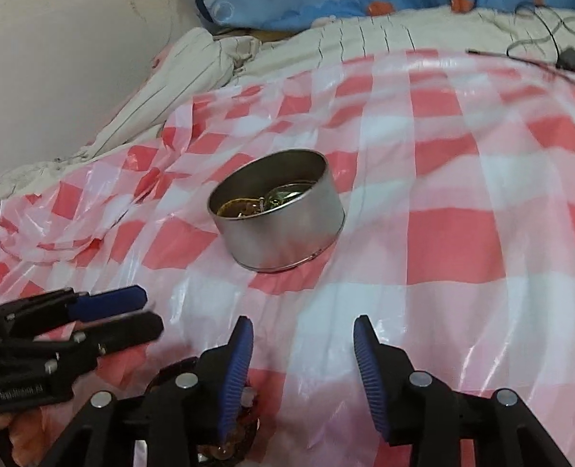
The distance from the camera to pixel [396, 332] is 0.133 m.
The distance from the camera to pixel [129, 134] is 0.593 m.
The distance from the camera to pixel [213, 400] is 0.073 m.
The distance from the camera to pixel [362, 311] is 0.149 m.
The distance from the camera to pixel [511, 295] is 0.111 m.
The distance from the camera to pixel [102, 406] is 0.062 m.
